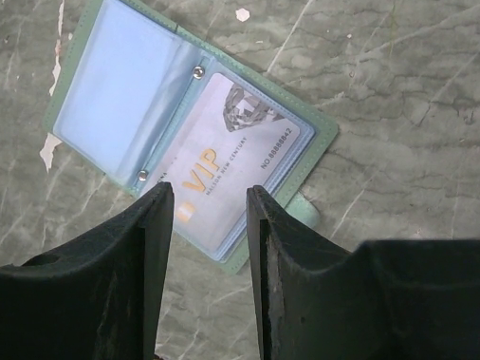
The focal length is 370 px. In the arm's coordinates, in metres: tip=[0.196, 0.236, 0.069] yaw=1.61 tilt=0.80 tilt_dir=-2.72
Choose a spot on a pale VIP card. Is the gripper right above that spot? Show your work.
Pale VIP card: pixel (231, 142)
Spot straight below the gripper: (252, 164)
Error right in the image: about -0.012 m
Error up in the image: about 0.011 m
Image right, in the arm's axes = (cos(yaw), sin(yaw)) = (cos(1.61), sin(1.61)) = (-0.039, 0.999)
Image up, in the arm's axes = (-sin(yaw), cos(yaw)) = (-0.999, -0.039)
Move = error right * image right + error up * image up = -0.012 * (-0.039, 0.999) + 0.011 * (-0.999, -0.039) = (-0.011, -0.012) m
Goal = tip + move = (0.196, 0.236) + (-0.011, -0.012) = (0.185, 0.224) m
Distance to move = sqrt((-0.011)^2 + (-0.012)^2) = 0.016 m
Lined up (within 0.02 m)? 0.016 < 0.02, so yes
